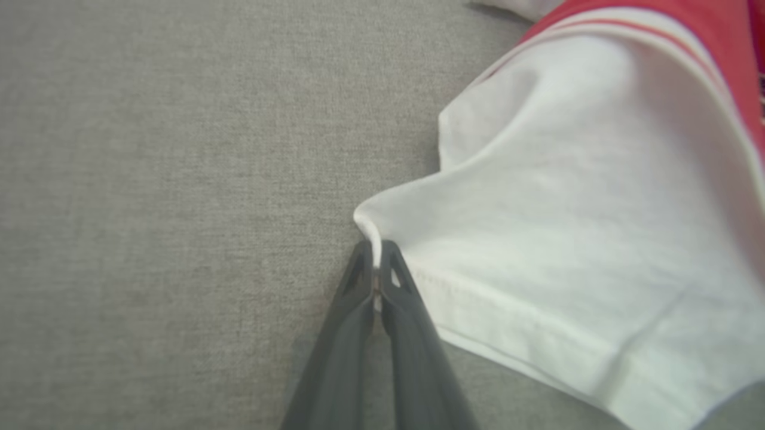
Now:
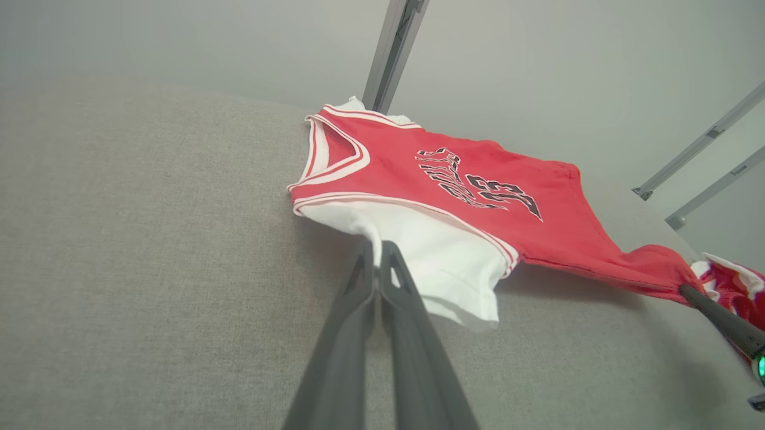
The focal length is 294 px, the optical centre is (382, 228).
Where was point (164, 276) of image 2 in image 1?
[83, 213]
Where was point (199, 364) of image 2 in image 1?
[189, 408]
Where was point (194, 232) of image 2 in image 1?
[139, 112]
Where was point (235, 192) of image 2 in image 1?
[215, 27]
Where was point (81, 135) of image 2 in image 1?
out of view
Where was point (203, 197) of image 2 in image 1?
[152, 40]
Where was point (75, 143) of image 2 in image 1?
out of view
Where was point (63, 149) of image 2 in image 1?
out of view
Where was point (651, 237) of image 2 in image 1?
out of view
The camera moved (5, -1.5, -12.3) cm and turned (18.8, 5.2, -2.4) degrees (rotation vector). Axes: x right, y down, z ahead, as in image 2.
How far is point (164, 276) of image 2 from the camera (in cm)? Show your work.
In image 1: (83, 213)
Lens distortion: too large to triangulate
Estimated depth ≈ 19.9 cm
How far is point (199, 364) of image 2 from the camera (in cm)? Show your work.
In image 1: (189, 408)
Lens distortion: small
Without the rotation = (189, 408) rotated by (-18.8, -5.2, 2.4) degrees = (56, 595)
Parallax in y = 595 - 364 = 231 px
Pixels from centre = 595 - 228 = 367 px
Depth = (focal length × move down - pixels from centre × move ahead) / parallax = (294 × (-1.5) - 367 × (-12.3)) / 231 = (-441 - (-4514.1)) / 231 = 4073.1 / 231 = 17.6 cm
